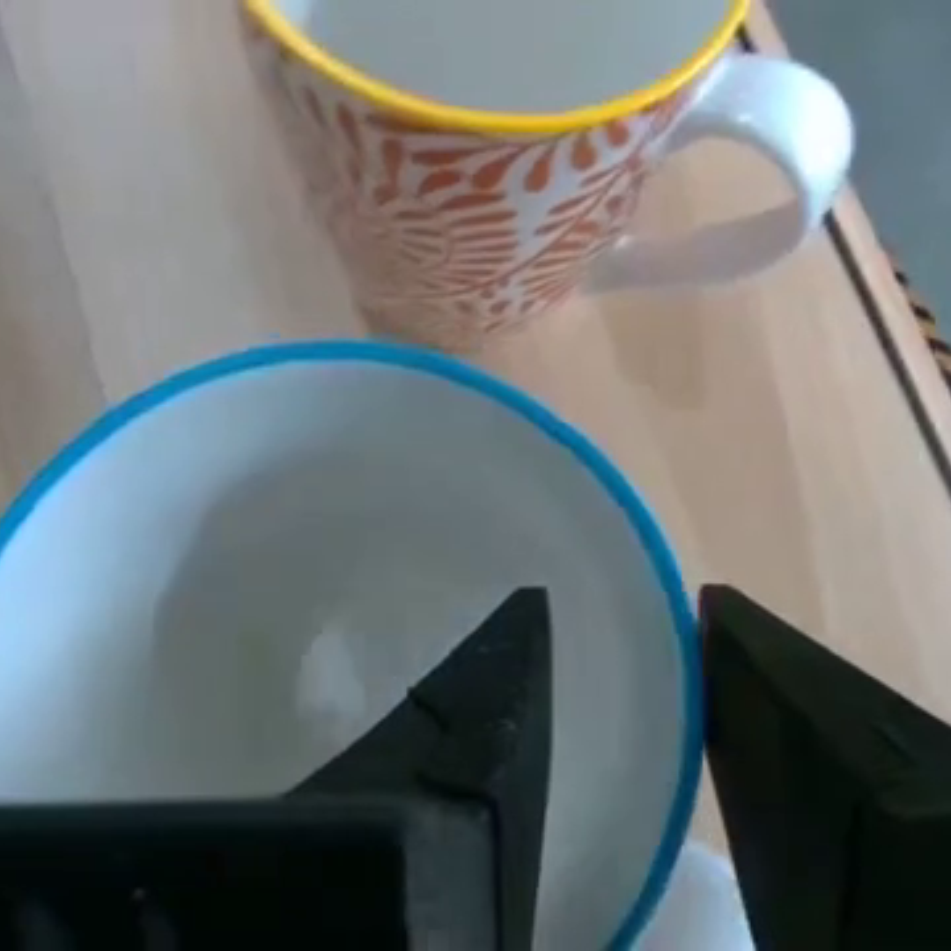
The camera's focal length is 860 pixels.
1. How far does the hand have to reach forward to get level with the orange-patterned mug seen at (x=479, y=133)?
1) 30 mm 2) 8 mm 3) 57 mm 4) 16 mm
1
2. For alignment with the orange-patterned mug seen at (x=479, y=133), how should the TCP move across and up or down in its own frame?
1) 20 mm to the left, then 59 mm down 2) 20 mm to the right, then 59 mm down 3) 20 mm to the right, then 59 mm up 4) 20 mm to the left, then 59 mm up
4
